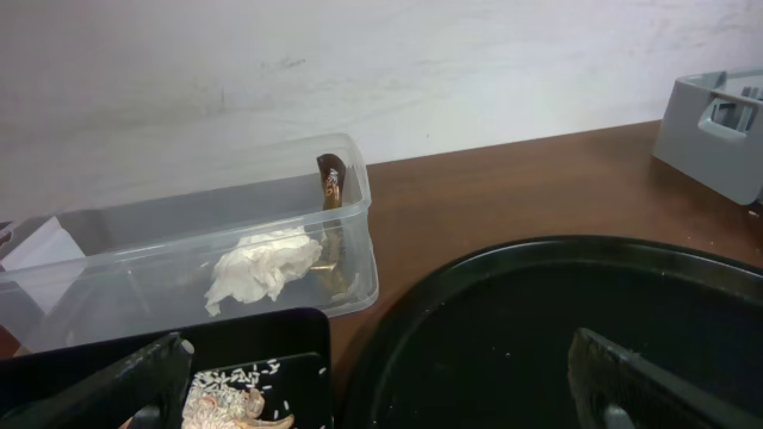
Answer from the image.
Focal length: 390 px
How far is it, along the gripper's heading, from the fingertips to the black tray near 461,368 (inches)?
Approximately 5.2 inches.
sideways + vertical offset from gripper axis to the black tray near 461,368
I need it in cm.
Shift 5.8 centimetres right and 15.1 centimetres down.
